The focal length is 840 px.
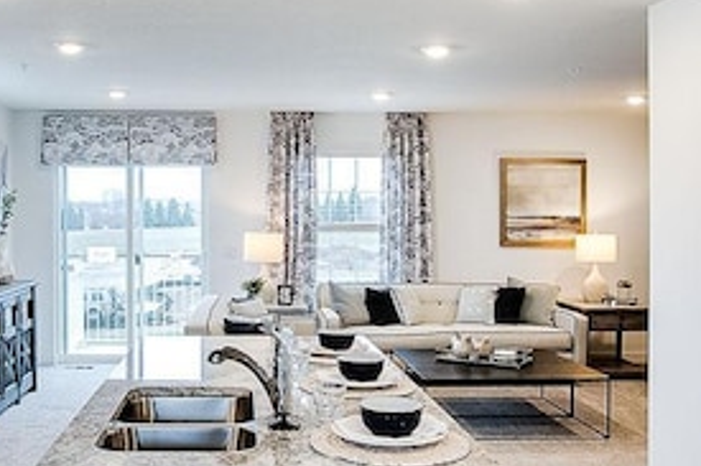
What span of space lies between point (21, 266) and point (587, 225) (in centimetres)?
541

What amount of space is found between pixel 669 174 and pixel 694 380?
90 centimetres

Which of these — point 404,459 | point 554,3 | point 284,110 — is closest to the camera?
point 404,459

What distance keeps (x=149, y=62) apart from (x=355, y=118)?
3210 millimetres

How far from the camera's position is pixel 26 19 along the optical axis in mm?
3940

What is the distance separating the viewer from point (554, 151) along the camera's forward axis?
334 inches

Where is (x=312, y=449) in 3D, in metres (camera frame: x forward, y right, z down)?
(1.86, -0.09, 0.48)

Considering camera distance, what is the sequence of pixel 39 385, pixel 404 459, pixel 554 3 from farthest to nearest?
pixel 39 385, pixel 554 3, pixel 404 459

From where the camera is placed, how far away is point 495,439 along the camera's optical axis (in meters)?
5.52

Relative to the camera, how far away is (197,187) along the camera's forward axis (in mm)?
7860

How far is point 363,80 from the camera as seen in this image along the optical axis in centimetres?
612

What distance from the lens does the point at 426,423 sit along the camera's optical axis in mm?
2064

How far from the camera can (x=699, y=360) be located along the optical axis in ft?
12.3

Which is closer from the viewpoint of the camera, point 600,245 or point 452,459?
point 452,459

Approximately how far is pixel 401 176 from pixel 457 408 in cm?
253

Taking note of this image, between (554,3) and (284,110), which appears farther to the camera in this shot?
(284,110)

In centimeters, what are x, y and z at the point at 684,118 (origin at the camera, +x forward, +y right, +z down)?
(386, 139, -49)

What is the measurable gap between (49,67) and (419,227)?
3.97 m

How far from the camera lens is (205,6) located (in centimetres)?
384

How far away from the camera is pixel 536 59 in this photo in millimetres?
5472

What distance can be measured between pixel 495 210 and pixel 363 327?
77.0 inches

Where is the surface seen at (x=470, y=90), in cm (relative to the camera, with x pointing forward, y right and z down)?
(679, 89, -111)

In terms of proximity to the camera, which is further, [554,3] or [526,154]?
[526,154]
